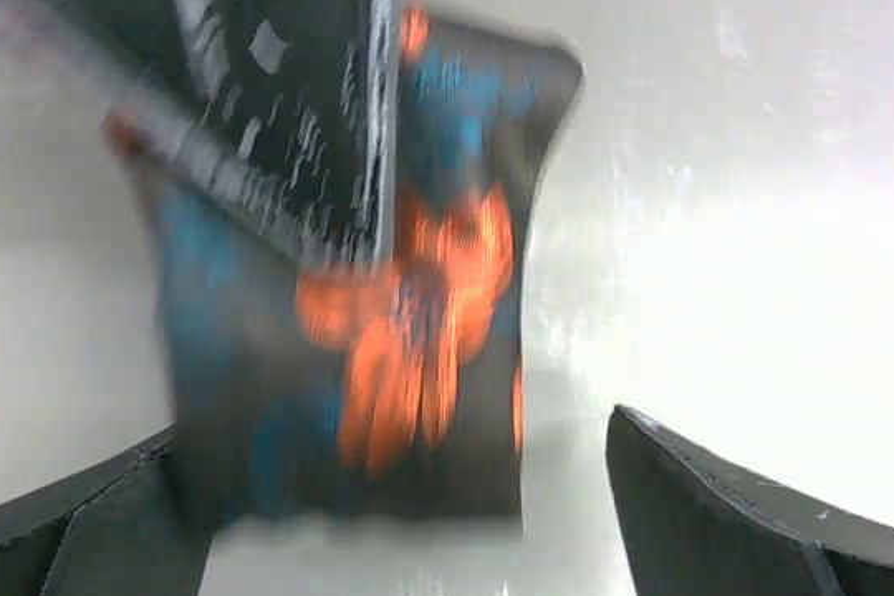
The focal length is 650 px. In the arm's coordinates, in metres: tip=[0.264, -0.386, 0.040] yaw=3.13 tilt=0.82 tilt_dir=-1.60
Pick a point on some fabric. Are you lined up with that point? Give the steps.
Fabric: pixel (345, 394)
Going straight down, the gripper lands at: (414, 425)
Gap right in the image: about -0.011 m
Gap up in the image: about 0.013 m
Image right, in the arm's axes = (cos(yaw), sin(yaw)) = (cos(3.13), sin(3.13)) = (-1.000, 0.012)
Image up, in the arm's axes = (-sin(yaw), cos(yaw)) = (-0.012, -1.000)
Move = gap right * image right + gap up * image up = -0.011 * (-1.000, 0.012) + 0.013 * (-0.012, -1.000) = (0.011, -0.013) m
New position = tip + move = (0.264, -0.386) + (0.011, -0.013) = (0.275, -0.399) m
Length of the move = sqrt(0.011^2 + (-0.013)^2) = 0.017 m
Lined up (within 0.02 m)? 0.017 < 0.02, so yes
